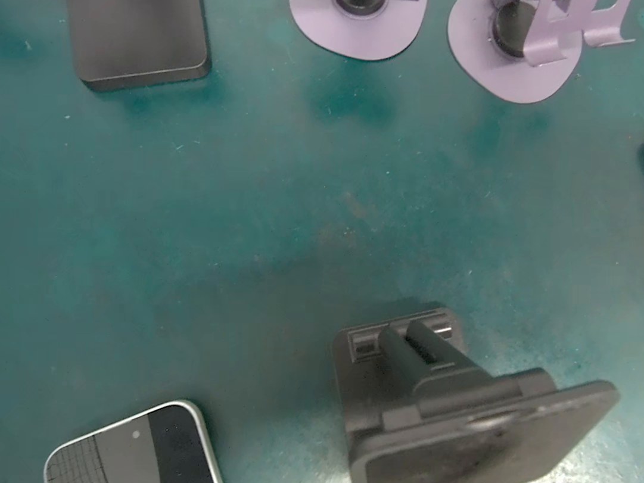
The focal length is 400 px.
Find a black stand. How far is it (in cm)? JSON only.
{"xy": [465, 436], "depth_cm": 9.3}
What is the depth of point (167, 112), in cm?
22.5
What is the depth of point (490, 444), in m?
0.101
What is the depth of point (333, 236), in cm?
22.3
